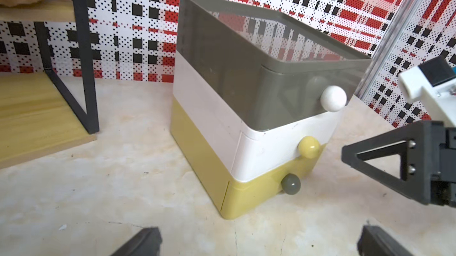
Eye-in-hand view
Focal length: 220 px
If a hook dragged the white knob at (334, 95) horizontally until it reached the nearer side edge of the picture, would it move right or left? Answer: Right
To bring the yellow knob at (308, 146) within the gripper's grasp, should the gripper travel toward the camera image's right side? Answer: Yes
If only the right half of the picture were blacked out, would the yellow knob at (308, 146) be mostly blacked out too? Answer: Yes
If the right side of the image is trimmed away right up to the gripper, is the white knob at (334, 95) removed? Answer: Yes
